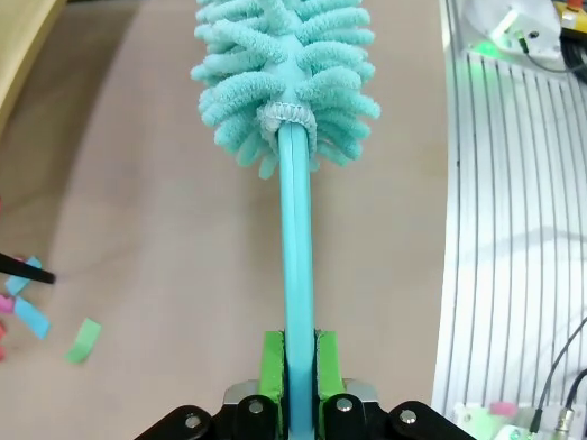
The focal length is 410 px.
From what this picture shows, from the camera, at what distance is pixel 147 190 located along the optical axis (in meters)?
0.402

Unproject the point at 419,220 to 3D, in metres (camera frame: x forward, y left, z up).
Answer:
(0.407, -0.130, 0.000)

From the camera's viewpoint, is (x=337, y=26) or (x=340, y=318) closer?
(x=337, y=26)

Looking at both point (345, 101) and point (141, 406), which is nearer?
point (345, 101)

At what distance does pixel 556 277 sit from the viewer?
0.538m

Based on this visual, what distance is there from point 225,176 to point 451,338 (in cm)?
36.3

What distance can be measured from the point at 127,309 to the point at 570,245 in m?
0.643

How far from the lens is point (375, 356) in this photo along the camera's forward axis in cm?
36.5

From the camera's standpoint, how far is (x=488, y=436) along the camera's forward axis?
45.6 centimetres

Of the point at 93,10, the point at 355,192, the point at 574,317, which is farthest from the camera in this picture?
the point at 574,317

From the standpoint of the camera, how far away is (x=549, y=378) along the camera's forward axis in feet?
1.601

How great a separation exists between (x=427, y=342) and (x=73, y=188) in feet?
1.322

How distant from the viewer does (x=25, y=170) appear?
1.329 feet

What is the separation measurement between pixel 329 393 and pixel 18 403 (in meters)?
0.398

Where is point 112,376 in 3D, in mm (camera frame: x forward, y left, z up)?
(346, 174, -149)

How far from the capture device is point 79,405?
0.334 meters

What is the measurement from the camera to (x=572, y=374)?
1.609 feet

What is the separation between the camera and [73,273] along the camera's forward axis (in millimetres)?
373

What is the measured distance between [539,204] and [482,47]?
0.309 m

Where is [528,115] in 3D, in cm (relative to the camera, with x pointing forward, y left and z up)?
(62.6, -41.6, 19.1)

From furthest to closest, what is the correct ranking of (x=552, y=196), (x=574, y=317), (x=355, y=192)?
(x=552, y=196) → (x=574, y=317) → (x=355, y=192)

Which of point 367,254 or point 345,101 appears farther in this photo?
point 367,254

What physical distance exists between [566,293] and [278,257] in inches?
18.49
